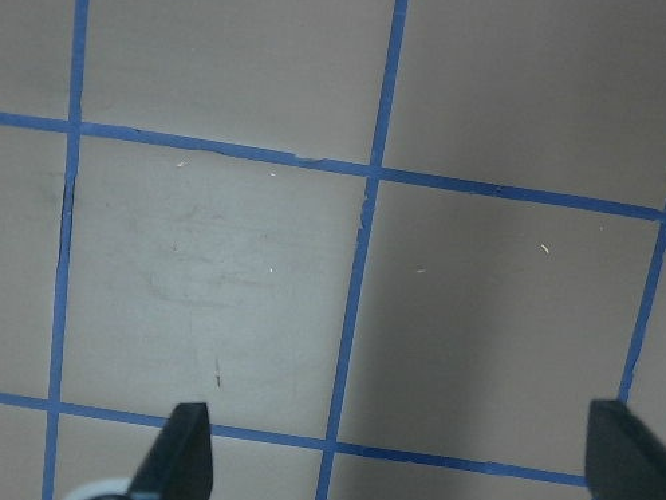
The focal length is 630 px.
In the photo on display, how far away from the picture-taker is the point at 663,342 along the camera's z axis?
513 millimetres

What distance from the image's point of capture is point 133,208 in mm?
511

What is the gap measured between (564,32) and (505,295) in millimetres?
210

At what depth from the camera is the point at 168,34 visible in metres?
0.488

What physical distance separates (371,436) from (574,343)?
188mm

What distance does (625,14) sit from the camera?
1.549ft

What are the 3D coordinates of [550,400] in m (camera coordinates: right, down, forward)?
(0.184, 0.128, 0.525)

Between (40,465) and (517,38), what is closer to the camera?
(517,38)

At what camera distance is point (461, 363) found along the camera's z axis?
52.3cm

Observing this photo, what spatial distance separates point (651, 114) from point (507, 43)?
0.417ft

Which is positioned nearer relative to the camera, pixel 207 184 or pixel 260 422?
pixel 207 184

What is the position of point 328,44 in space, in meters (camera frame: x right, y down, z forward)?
(-0.003, -0.157, 0.485)

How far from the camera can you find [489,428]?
53.1cm

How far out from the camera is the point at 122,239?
516 millimetres

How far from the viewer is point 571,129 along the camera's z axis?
0.488 metres

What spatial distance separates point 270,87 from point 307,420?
0.277 meters

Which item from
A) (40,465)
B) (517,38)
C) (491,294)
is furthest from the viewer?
(40,465)

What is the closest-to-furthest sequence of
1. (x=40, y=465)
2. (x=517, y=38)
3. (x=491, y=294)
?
(x=517, y=38)
(x=491, y=294)
(x=40, y=465)

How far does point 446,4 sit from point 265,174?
0.190m

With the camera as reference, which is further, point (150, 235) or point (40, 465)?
point (40, 465)

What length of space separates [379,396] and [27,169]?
341 millimetres

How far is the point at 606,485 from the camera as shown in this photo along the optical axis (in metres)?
0.130

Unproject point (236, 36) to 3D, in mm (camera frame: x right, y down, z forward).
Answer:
(-74, -163, 486)
